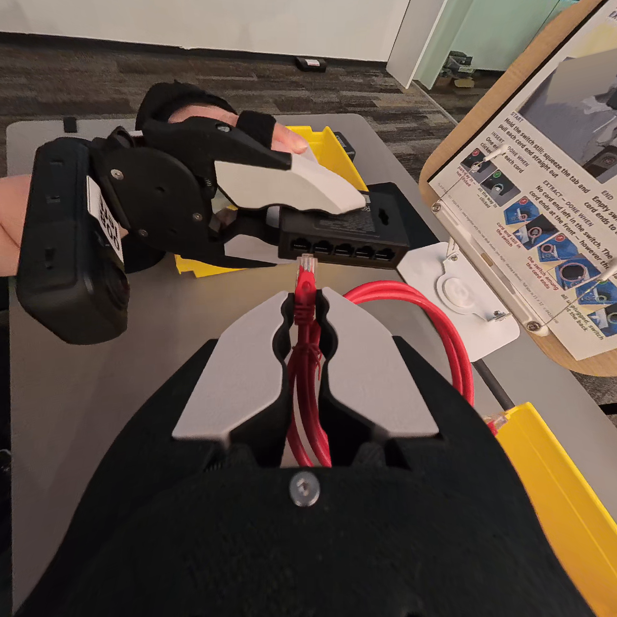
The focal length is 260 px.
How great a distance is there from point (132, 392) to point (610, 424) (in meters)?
0.717

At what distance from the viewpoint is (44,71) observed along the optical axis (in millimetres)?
1648

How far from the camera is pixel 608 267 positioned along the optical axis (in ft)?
0.836

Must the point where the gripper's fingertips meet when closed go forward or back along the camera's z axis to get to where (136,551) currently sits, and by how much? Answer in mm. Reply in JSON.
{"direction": "back", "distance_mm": 103}

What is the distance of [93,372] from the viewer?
30.6 centimetres

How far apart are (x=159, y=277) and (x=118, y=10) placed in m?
2.648

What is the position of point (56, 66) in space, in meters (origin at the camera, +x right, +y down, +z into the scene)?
(-1.648, -1.579, 1.690)

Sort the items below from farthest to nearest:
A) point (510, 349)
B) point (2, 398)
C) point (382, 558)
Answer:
point (510, 349)
point (2, 398)
point (382, 558)

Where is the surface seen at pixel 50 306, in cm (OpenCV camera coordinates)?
(-9.6, -0.1, 9.6)

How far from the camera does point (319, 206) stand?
15.8 cm

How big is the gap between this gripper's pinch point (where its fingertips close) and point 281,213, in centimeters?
5.5

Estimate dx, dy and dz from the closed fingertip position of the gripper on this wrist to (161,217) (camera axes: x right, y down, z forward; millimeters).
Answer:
(-90, -49, 15)

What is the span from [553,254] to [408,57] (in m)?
3.454

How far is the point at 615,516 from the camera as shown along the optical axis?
14.01 inches

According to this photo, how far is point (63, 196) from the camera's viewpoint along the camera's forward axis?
119 mm

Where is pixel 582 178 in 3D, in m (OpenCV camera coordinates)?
(0.281, -0.134, 0.266)

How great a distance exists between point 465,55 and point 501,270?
4254mm

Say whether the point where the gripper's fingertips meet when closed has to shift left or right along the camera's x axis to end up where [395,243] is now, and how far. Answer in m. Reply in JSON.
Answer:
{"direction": "right", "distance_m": 0.056}

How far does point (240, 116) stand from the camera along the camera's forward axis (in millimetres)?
150

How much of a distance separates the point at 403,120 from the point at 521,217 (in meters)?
2.722

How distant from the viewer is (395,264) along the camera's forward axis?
0.178 meters

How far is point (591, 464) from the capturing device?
38.4 cm

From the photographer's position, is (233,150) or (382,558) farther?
(233,150)

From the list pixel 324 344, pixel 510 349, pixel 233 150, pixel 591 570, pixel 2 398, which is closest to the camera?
pixel 324 344

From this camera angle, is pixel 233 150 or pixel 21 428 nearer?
pixel 233 150

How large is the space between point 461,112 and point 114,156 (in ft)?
12.259

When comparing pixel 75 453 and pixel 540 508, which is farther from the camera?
pixel 540 508
